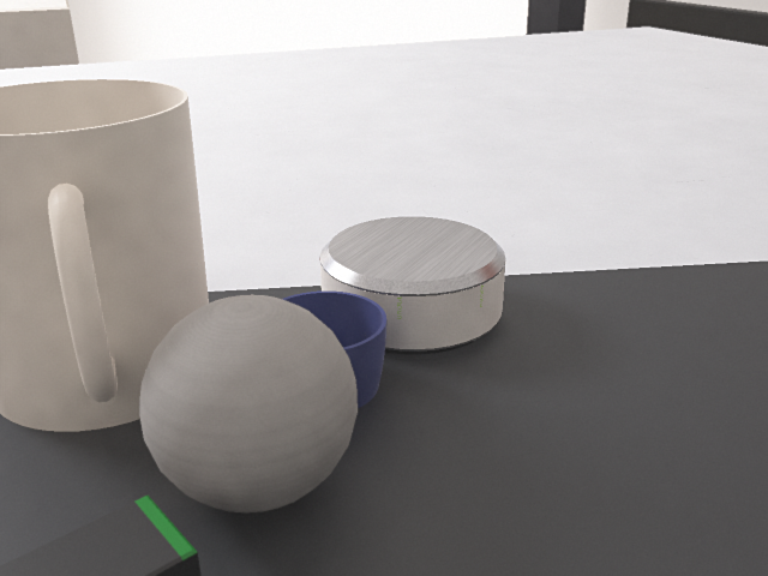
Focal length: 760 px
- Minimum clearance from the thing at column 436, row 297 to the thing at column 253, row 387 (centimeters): 6
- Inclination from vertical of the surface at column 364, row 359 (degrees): 4
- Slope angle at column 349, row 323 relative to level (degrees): 84
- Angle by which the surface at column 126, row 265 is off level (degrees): 89
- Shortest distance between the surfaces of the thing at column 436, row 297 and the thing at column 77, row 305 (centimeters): 5
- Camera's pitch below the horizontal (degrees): 26
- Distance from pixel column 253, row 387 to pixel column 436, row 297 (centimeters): 12
